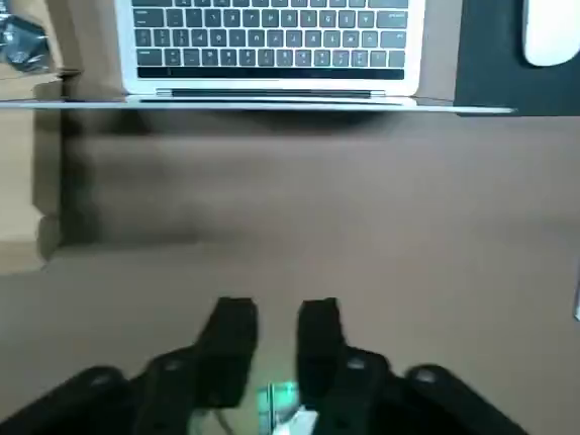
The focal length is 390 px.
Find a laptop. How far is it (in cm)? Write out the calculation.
Pixel: (297, 27)
Edges: (117, 29), (422, 29)
Apparent size = 422 − 117 = 305 px
Real size ≈ 30.7 cm
Depth = focal length × real size / apparent size = 390 × 30.7 / 305 = 39.3 cm
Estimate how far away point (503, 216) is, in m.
0.448
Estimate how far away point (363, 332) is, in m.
0.489
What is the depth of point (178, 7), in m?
0.386
